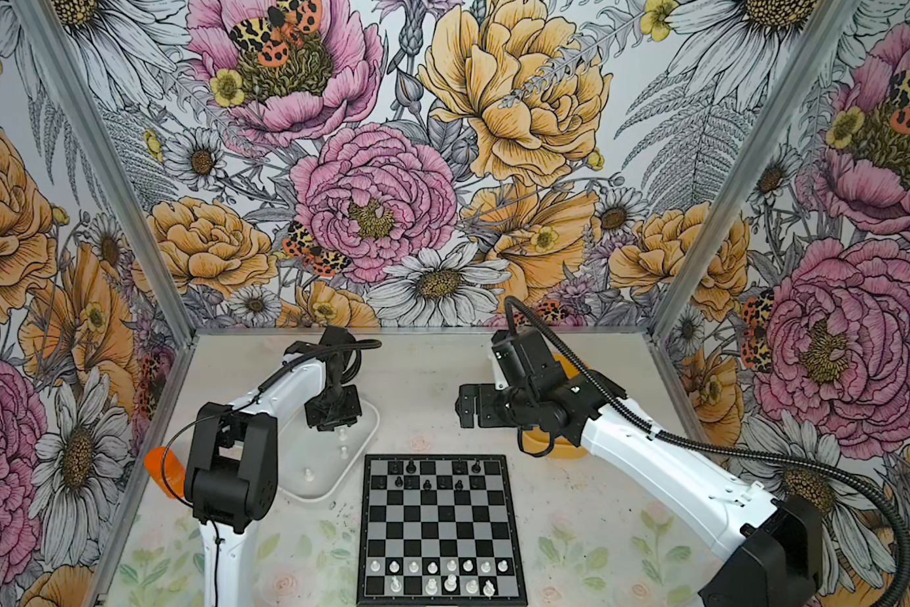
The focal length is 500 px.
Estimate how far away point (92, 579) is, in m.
0.90
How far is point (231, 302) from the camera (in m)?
1.23
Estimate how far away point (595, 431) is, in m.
0.55
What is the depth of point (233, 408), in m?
0.59
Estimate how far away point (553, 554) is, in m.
0.88
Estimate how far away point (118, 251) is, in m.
1.00
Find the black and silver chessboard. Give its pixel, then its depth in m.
(449, 537), 0.888 m
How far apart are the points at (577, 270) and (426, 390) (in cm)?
45.3
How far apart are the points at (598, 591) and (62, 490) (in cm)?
91.6
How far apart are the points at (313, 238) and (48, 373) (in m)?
0.56
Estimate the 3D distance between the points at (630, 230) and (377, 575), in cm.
88.1
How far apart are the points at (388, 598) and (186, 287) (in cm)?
84.8
